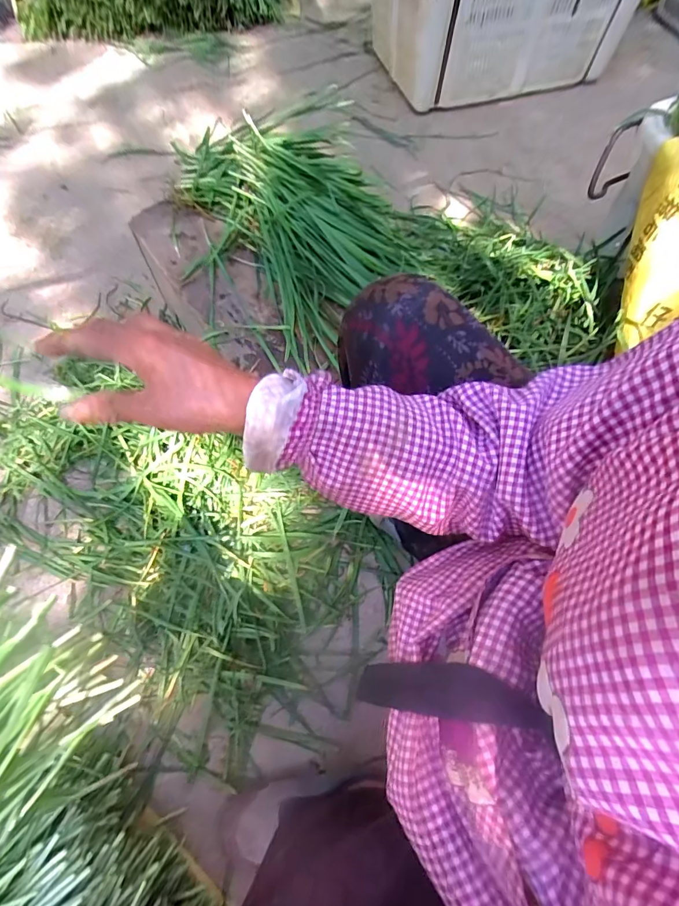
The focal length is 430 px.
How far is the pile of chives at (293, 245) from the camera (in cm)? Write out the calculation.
Edges: (175, 147), (355, 294)
Actual size: about 32.8 cm
Size in the image = sqrt((355 - 175)^2 + (294 - 147)^2) = 232 px
Depth = focal length * actual size / size in the image = 430 * 32.8 / 232 = 60.8 cm
